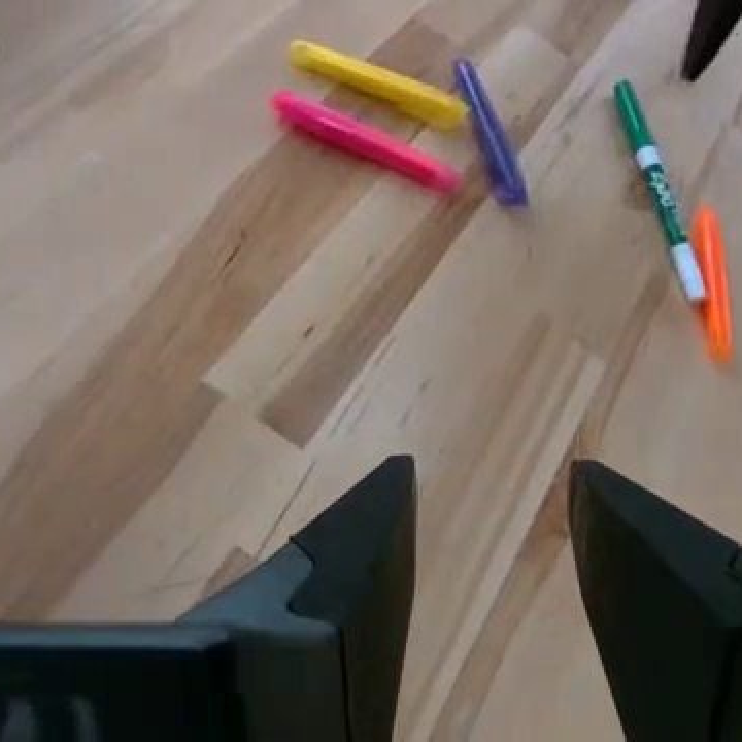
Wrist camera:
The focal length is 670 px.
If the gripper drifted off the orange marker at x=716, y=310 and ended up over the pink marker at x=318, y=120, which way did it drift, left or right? left
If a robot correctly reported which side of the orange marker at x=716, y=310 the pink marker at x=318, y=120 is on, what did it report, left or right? left
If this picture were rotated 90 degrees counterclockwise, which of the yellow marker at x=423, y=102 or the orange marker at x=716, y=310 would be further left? the yellow marker
